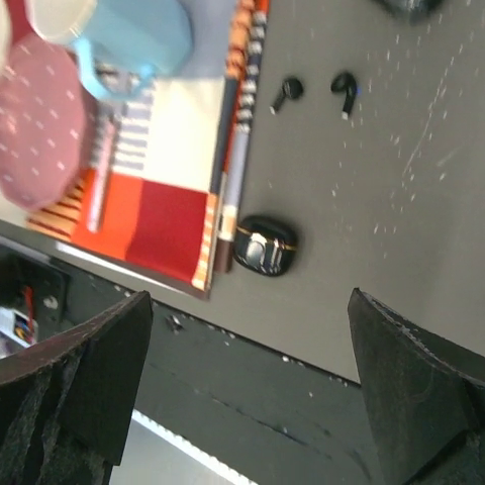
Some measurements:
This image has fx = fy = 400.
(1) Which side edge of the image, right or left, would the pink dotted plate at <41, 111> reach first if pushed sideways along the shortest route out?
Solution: left
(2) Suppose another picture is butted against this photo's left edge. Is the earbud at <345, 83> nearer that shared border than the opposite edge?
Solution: no
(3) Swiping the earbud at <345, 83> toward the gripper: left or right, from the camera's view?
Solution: left
